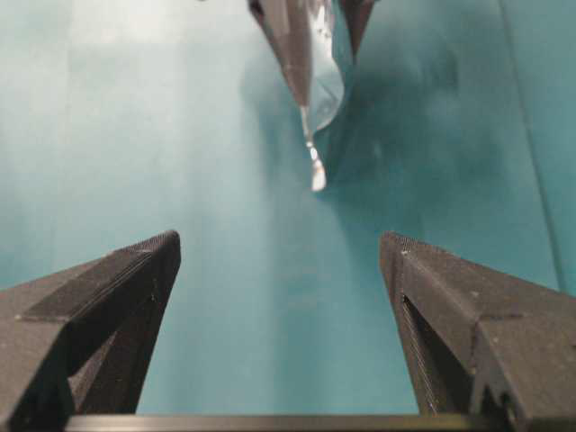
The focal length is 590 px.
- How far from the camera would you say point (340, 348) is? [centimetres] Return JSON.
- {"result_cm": 36.7}
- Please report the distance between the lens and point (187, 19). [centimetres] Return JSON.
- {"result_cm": 44.7}
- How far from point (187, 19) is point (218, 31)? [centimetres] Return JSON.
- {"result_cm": 2.7}
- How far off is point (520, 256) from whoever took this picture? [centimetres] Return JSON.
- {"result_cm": 38.0}
